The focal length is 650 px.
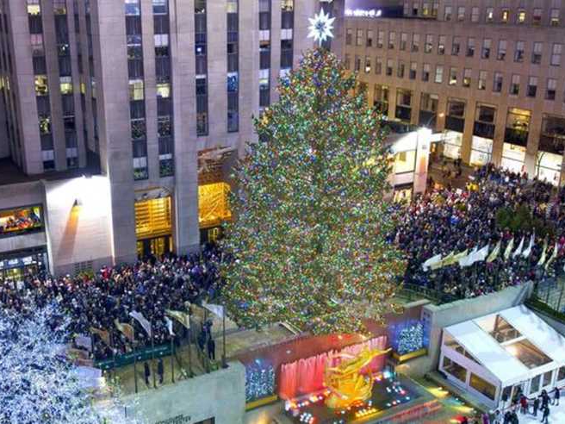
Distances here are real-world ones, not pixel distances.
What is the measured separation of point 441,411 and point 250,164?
1288cm

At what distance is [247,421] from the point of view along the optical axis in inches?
982

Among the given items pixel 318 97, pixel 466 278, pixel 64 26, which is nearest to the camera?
pixel 318 97

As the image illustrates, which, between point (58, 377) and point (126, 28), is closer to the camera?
point (58, 377)

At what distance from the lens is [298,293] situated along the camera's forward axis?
24306mm

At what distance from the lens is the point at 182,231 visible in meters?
40.5

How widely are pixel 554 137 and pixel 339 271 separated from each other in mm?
40438

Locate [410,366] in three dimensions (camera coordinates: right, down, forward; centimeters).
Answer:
(574, 694, 2899)

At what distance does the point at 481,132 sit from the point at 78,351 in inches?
1989

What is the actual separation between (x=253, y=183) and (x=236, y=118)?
17.6 m

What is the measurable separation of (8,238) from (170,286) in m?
11.4

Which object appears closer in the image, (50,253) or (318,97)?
(318,97)

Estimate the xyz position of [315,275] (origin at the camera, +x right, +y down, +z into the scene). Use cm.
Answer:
(125, 239, 2442)

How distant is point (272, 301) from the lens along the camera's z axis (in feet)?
80.5

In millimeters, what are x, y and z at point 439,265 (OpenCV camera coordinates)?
(7166, 2454, 29436)

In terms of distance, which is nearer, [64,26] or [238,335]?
[238,335]

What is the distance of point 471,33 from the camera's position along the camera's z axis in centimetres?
6268

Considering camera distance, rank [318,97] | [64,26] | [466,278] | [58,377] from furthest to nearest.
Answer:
[64,26] → [466,278] → [318,97] → [58,377]

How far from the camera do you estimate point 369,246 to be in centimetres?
2450

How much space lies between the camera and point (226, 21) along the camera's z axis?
38.4 m

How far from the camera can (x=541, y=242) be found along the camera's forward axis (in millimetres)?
37390

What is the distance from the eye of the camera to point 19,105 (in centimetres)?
3920

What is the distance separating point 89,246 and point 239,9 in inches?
652
